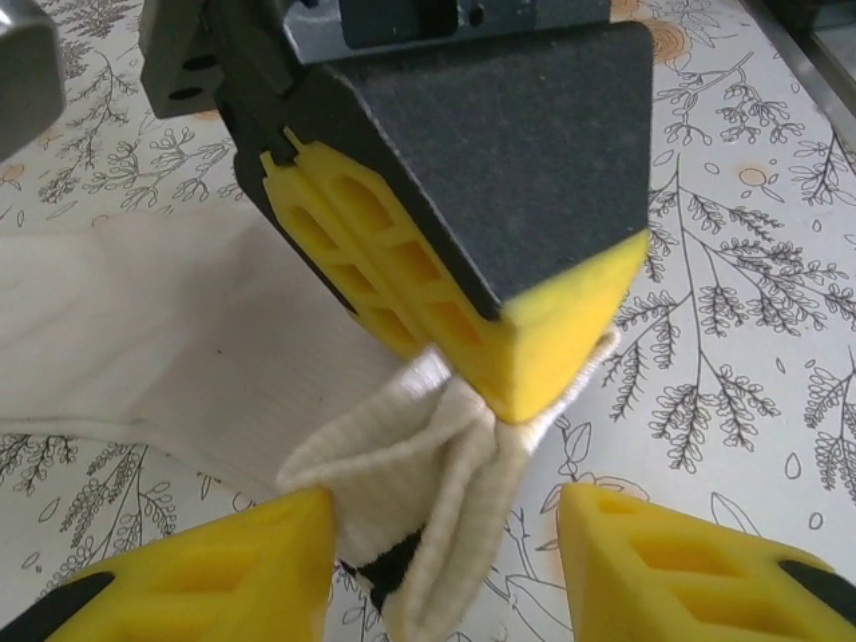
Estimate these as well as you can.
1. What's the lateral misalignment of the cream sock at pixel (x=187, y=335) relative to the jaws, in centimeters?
8.6 cm to the left, approximately.
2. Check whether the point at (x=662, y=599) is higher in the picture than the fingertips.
No.
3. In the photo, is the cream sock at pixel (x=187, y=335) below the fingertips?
No.
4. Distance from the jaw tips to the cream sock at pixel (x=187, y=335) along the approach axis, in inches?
Around 3.5 in to go.
